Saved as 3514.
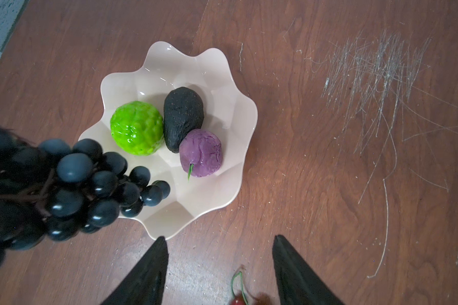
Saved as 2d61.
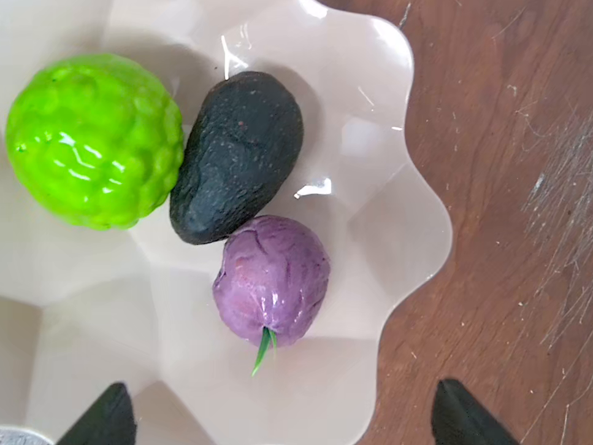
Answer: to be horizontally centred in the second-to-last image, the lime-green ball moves right.
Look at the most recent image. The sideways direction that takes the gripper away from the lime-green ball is right.
